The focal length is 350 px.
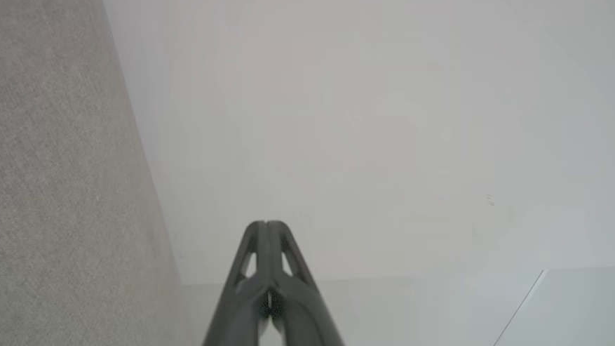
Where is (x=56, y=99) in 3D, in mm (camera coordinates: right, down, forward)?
(-179, -53, 228)

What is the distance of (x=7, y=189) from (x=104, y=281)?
14.0 centimetres

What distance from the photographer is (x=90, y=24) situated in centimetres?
29.0

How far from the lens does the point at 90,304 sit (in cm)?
25.9

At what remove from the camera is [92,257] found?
26.6 cm

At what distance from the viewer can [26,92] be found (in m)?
0.196

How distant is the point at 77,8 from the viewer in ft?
0.880

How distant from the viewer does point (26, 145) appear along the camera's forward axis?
19.3 centimetres

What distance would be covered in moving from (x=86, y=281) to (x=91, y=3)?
249 millimetres

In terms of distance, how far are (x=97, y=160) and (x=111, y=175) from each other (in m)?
0.031

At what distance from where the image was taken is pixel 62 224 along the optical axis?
22.6 centimetres

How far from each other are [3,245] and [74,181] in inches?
3.24

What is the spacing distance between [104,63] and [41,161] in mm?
148

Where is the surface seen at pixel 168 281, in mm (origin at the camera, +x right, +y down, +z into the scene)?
(-209, 162, 499)

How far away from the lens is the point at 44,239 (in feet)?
0.678

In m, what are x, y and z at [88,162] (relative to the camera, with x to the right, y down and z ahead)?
(-0.181, -0.009, 0.267)

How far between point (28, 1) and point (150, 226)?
0.284 metres

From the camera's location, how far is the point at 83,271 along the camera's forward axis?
0.250 m
